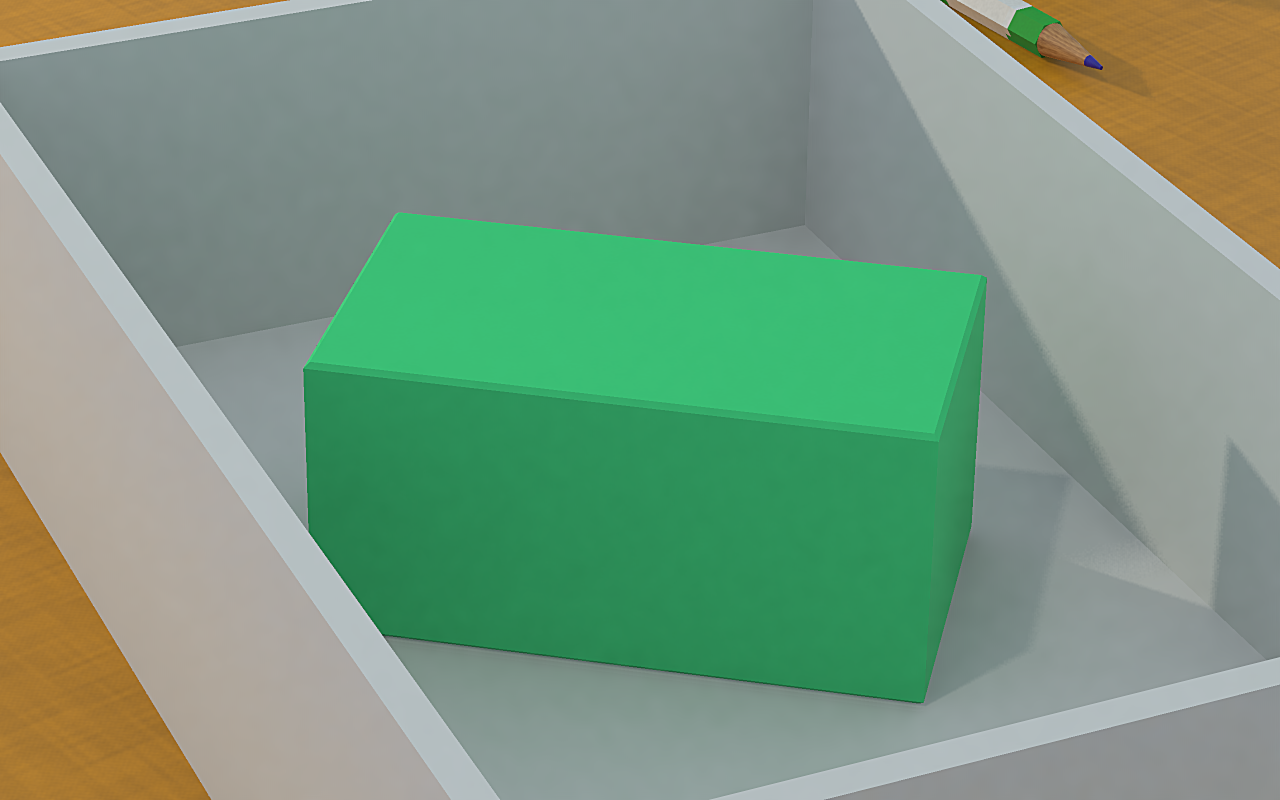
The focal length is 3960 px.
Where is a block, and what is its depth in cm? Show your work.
Pixel: (650, 452)
Opposite edges: (305, 419), (973, 491)
Apparent span = sqrt((973 - 305)^2 + (491 - 419)^2) = 672 px
True span ≈ 13.0 cm
Depth = focal length * true span / apparent span = 3960 * 13.0 / 672 = 76.6 cm
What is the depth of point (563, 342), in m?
0.72
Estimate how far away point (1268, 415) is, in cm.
72.0
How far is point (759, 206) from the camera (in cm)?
88.4
